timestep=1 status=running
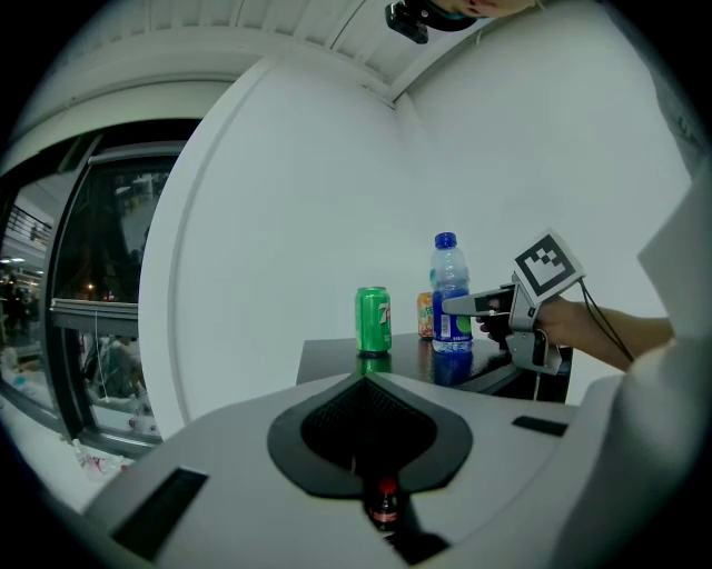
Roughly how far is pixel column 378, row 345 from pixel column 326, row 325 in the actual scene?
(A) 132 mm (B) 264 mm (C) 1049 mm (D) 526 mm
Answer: B
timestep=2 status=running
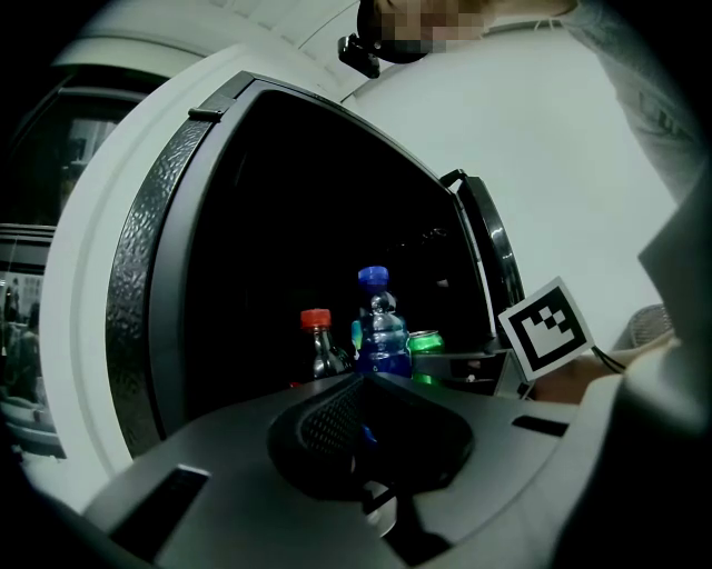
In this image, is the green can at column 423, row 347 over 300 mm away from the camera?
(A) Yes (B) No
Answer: B
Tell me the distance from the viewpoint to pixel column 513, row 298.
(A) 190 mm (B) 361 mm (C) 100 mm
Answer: A
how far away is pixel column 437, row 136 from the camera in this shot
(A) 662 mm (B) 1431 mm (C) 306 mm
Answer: A
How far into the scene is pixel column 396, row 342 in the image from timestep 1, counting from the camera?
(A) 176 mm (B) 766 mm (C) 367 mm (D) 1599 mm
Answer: C
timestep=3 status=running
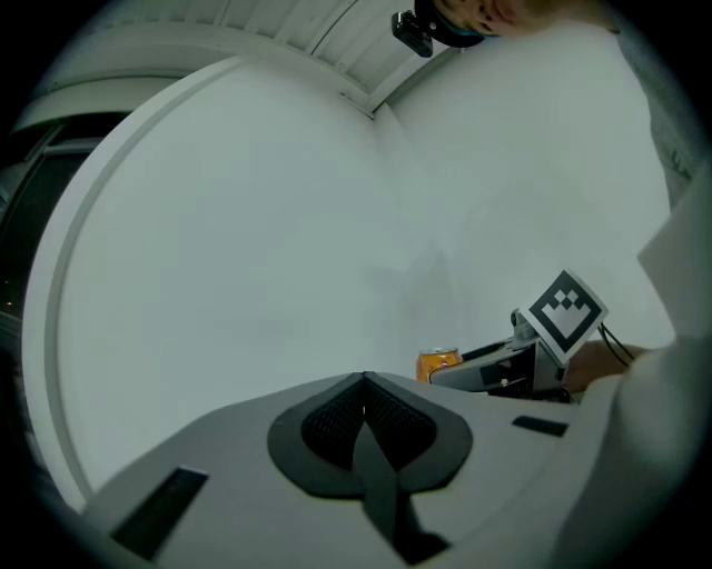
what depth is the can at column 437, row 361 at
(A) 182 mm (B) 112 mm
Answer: A
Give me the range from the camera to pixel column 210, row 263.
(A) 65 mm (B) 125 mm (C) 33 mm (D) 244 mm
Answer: D
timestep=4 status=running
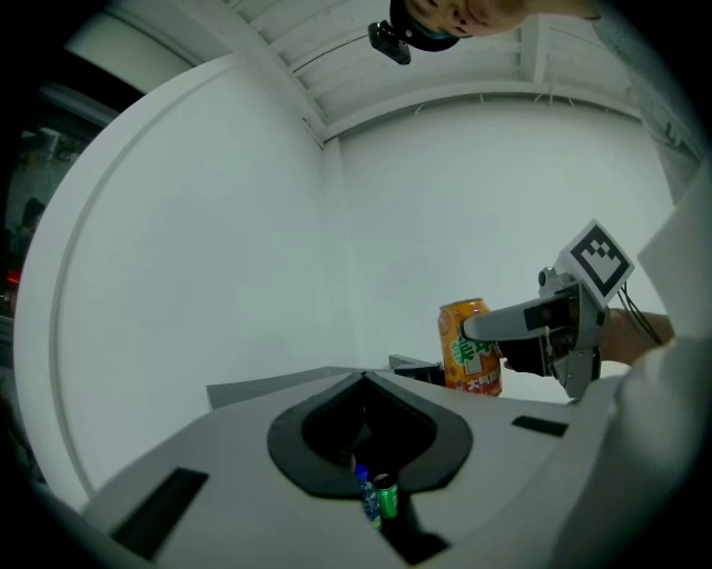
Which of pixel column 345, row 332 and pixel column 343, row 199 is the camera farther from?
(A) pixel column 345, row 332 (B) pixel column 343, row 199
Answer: B
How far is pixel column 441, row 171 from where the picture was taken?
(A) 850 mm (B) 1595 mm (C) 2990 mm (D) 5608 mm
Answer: A
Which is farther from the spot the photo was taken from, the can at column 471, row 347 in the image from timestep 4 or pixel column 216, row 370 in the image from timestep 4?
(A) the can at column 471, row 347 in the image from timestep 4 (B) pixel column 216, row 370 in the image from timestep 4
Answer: B
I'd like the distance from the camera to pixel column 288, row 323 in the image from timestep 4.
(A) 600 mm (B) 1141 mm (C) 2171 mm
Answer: A
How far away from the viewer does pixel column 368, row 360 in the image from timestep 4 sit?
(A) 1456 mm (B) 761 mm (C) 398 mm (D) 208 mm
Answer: B
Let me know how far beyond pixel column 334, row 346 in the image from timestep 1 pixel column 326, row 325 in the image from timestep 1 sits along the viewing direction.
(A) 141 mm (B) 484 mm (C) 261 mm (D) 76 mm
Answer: A
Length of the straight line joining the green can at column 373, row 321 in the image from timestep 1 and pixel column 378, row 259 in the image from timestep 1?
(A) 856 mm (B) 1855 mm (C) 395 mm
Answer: C
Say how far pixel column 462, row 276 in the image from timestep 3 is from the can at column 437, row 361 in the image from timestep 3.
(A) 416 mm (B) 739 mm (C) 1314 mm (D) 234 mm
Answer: A
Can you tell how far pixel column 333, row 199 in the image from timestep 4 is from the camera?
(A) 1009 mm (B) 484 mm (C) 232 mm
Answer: A
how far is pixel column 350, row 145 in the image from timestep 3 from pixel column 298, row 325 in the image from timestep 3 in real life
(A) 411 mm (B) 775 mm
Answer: B
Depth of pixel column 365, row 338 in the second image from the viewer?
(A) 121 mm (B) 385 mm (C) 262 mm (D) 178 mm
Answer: D
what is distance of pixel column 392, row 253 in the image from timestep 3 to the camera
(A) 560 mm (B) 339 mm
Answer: A
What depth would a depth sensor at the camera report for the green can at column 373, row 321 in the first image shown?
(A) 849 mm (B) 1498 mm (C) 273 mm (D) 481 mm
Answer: C
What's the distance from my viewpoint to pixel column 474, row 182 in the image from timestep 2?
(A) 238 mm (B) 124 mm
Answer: A
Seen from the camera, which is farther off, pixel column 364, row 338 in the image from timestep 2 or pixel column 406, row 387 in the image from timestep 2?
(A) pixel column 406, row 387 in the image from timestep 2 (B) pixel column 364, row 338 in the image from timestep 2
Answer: B
